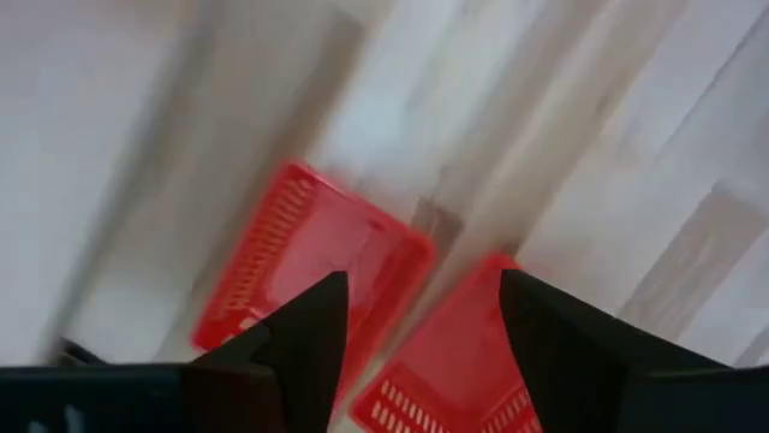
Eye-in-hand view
Estimate the left/right move needed to align the gripper with the orange basket seen at <319, 232>. Measure in m. Number only. Positive means right.
=> -0.065
In gripper-forward terms, how far away is the orange basket seen at <319, 232> from the tips? Measure in m. Number only.
=> 0.188
